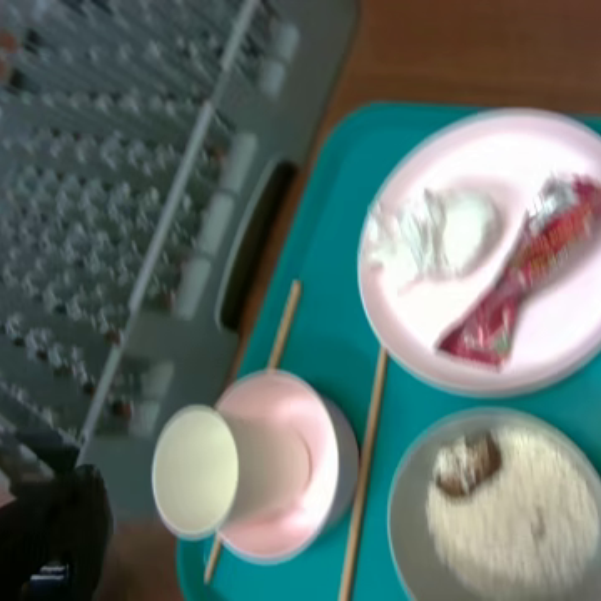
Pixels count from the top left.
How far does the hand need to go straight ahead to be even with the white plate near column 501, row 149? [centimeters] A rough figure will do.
30 centimeters along the approach axis.
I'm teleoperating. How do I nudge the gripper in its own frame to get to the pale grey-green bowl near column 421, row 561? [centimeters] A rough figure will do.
Move 3 centimeters right, 20 centimeters down and 15 centimeters forward.
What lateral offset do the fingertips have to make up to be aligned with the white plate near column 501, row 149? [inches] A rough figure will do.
About 4 inches right, I think.
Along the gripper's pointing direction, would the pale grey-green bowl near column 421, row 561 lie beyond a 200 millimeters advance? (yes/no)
No
